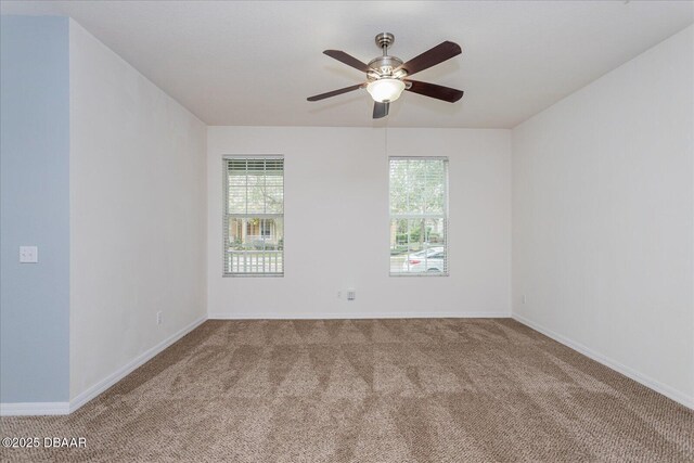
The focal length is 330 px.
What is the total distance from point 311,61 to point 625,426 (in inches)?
133

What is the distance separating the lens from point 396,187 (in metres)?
4.62

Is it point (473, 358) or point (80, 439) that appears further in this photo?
point (473, 358)

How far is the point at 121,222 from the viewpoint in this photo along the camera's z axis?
8.93 ft

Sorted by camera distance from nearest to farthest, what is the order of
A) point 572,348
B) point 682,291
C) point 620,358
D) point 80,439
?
1. point 80,439
2. point 682,291
3. point 620,358
4. point 572,348

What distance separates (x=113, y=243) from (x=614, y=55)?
169 inches

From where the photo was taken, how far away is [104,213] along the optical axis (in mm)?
2510

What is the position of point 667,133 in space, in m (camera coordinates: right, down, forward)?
(2.37, -0.72, 2.42)

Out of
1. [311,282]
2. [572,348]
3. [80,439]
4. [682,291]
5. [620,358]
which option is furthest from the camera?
[311,282]

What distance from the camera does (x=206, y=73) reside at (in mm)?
2938

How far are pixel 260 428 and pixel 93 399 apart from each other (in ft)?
4.33

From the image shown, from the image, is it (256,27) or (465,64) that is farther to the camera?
(465,64)

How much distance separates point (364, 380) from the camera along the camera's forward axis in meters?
2.66

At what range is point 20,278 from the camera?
2.14m

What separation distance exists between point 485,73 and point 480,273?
2673mm

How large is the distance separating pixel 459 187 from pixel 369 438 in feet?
11.6

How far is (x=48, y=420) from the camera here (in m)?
2.09

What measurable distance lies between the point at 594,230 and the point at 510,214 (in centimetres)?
155

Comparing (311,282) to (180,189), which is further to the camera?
(311,282)

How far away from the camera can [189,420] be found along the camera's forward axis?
2107 mm

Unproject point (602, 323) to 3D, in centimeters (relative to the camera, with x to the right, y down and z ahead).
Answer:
(234, 84, 299)

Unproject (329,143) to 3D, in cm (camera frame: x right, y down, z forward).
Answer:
(-25, -121, 451)

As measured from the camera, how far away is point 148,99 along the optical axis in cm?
310
